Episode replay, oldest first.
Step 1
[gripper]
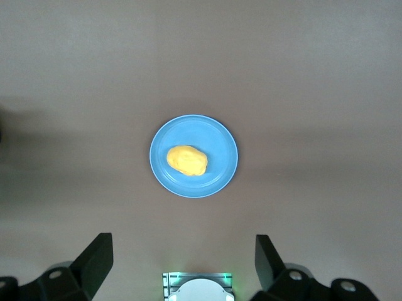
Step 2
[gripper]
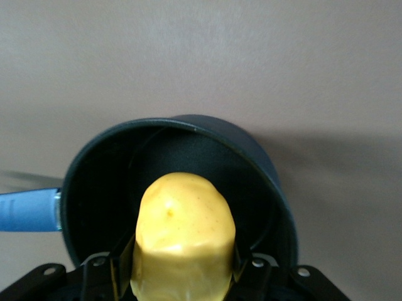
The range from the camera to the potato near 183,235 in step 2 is 13.1 centimetres.
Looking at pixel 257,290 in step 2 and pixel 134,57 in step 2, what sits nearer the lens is pixel 257,290 in step 2.
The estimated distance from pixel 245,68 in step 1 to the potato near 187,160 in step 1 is 22.7 centimetres.
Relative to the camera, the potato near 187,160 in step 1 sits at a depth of 51.8 centimetres.
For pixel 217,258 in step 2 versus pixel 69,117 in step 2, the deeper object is pixel 69,117 in step 2.
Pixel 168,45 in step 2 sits 21.7 centimetres from the camera.
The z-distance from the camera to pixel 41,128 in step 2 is 27.4 centimetres.
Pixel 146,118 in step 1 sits 54.2 centimetres from the camera.
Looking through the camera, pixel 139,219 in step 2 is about 14.9 centimetres away.
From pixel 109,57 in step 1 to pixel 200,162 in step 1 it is 29.3 centimetres.
